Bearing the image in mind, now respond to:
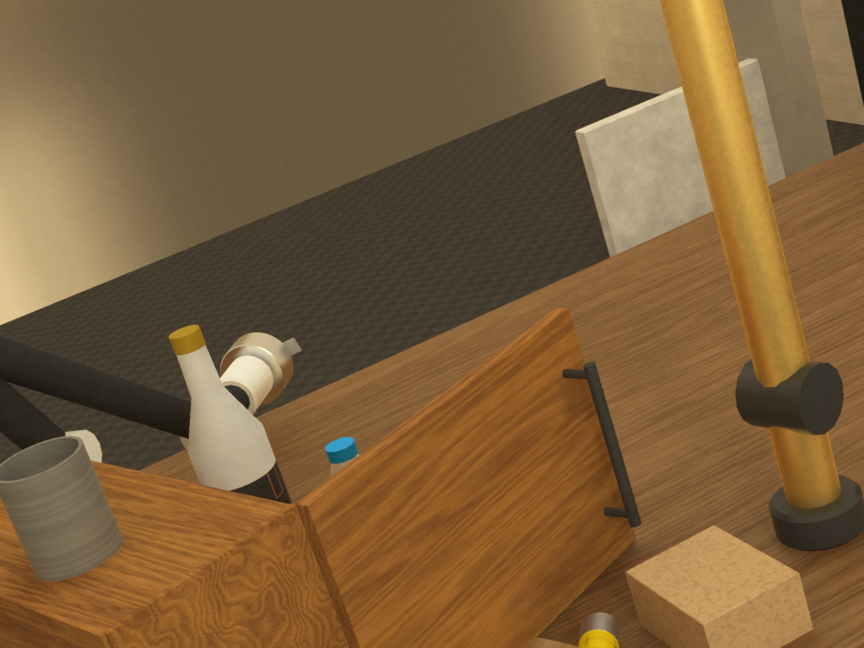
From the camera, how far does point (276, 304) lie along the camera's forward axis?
4.677 metres

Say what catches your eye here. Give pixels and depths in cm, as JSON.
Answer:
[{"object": "mug", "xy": [59, 509], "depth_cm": 108.9}]

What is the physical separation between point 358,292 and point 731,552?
10.994 feet

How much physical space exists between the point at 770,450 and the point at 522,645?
363 mm

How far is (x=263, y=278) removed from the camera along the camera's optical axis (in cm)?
499.6

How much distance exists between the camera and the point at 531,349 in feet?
4.201

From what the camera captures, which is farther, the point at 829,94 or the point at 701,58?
the point at 829,94

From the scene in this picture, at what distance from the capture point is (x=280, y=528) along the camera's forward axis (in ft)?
3.594

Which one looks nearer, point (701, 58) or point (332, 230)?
point (701, 58)

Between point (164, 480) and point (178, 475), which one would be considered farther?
point (178, 475)

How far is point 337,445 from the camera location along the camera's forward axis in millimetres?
1455

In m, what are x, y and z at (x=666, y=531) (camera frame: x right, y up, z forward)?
(0.219, -0.194, 1.399)

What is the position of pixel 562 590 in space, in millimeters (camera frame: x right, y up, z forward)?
(115, -234, 1315)

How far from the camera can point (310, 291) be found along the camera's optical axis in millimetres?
4694

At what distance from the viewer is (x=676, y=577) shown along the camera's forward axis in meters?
1.215

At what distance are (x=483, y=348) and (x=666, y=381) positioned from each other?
343mm

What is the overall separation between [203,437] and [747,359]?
2.138 feet

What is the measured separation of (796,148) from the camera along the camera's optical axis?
3.934 m
